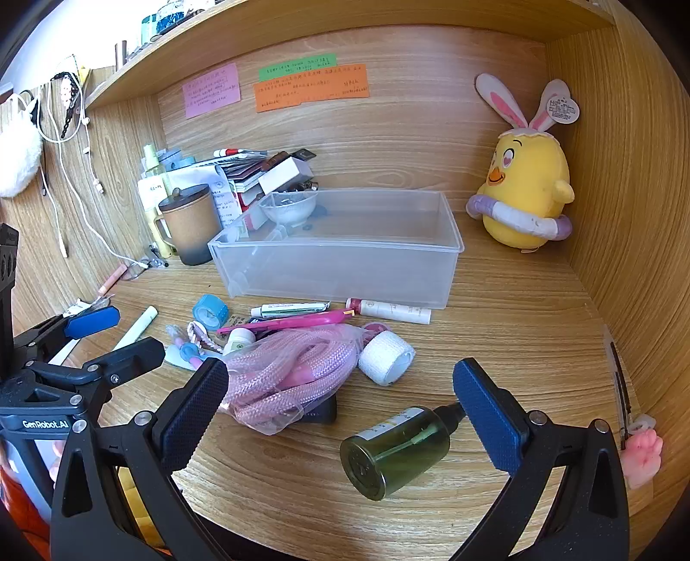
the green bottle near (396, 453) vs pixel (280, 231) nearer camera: the green bottle near (396, 453)
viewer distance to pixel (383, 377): 18 centimetres
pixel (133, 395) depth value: 19 centimetres
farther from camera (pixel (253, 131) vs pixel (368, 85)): pixel (253, 131)
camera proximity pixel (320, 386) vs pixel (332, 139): pixel (320, 386)
